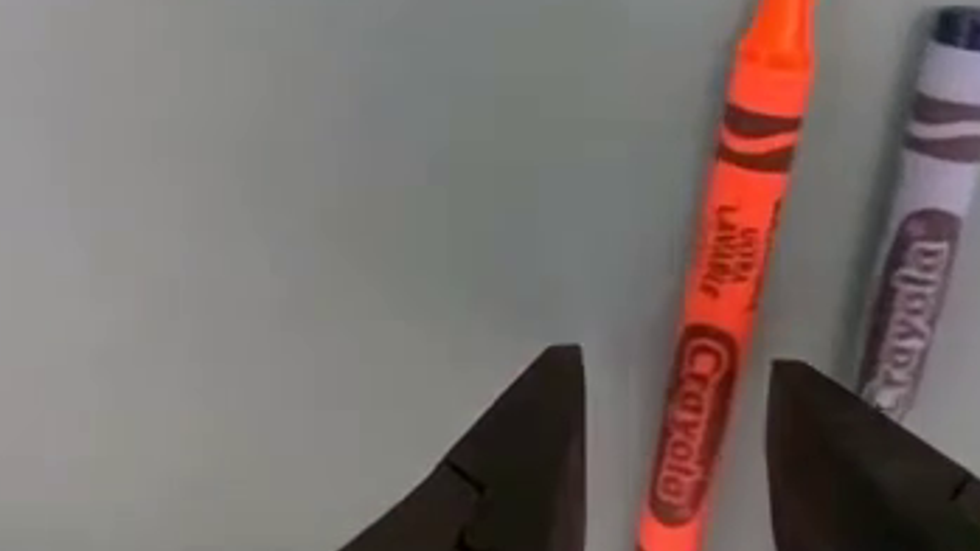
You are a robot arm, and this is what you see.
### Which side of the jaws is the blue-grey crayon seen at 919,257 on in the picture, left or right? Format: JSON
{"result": "right"}

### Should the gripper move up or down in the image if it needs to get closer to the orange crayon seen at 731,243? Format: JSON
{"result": "up"}

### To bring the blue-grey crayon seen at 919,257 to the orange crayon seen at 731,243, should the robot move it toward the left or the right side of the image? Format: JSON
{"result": "left"}

